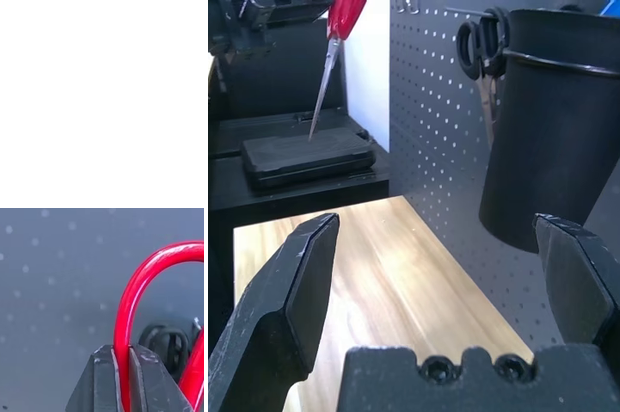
Question: Is it the case that point (x=135, y=261) lies farther from the camera than point (x=23, y=350)?
Answer: No

Question: Find the depth of point (x=26, y=401). Use cm.
Answer: Roughly 31.0 centimeters

Question: Compute the norm of the vector from point (x=10, y=396) to point (x=26, y=401). Use cm.
Answer: Roughly 1.8 centimeters

Question: How far is it from point (x=10, y=259) over to point (x=3, y=252) in cm?
Answer: Roughly 0.8 centimeters

Question: I want to know how far point (x=187, y=325) is from point (x=23, y=350). Use cm.
Answer: Roughly 14.7 centimeters

Question: Estimate how far from the lens point (x=10, y=396) is. Use cm.
Answer: Roughly 31.2 centimeters

